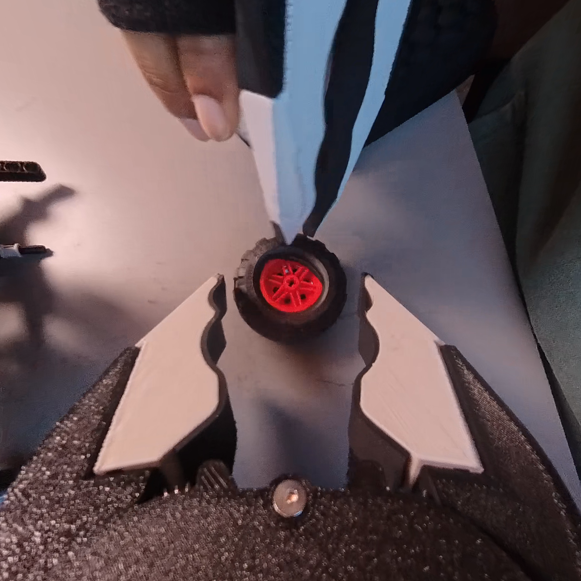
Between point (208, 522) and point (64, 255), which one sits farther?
point (64, 255)

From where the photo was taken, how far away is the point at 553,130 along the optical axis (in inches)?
6.25

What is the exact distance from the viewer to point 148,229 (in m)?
0.176

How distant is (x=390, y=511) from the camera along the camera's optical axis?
0.047m

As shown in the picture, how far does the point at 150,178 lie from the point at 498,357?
0.223 meters

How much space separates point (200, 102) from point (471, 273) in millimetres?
159

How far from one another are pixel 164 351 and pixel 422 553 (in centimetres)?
7.8

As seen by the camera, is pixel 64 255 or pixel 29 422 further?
pixel 64 255

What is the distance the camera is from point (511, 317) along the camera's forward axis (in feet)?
0.536

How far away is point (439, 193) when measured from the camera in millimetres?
182

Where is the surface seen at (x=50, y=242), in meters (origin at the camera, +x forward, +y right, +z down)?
(0.173, -0.134, -0.026)

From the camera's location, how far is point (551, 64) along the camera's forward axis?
17.2cm

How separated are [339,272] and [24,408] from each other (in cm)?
17.4

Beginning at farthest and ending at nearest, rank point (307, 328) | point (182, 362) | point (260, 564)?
point (307, 328) → point (182, 362) → point (260, 564)

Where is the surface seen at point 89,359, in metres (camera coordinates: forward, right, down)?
(0.158, -0.105, 0.037)

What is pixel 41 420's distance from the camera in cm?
15.1

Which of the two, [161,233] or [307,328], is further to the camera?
[161,233]

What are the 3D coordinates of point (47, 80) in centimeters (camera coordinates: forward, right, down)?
(19.8, -14.9, -12.8)

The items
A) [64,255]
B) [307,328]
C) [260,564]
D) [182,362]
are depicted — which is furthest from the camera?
[64,255]

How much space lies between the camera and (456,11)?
0.188 m

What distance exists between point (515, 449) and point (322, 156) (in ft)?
0.390

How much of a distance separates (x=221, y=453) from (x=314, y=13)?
0.114 meters

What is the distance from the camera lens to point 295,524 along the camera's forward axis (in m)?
0.047
